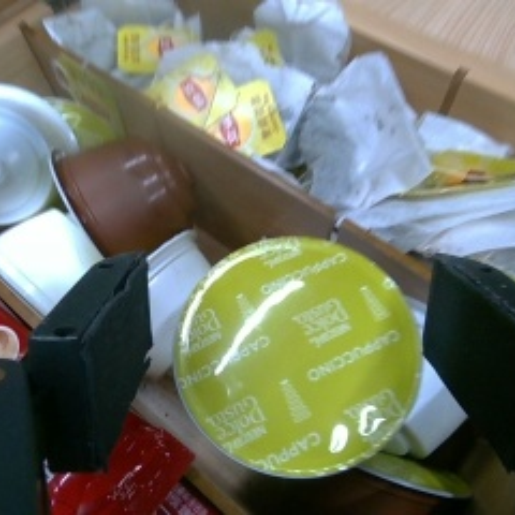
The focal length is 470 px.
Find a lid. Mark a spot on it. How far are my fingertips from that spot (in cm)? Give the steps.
Where the fingertips would meet: at (282, 288), depth ~ 11.4 cm
Lid: at (297, 357), depth ~ 8.3 cm
Forward = object depth - fingertip depth = 8.3 - 11.4 = -3.1 cm
Right of the fingertips ~ 0.0 cm
Down from the fingertips ~ 1.0 cm
Straight-line distance = sqrt(forward**2 + right**2 + down**2) = sqrt((-3.1)**2 + 0.0**2 + 1.0**2) = 3.3 cm
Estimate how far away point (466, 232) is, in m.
0.123
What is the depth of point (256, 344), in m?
0.084
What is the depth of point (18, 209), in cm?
15.2
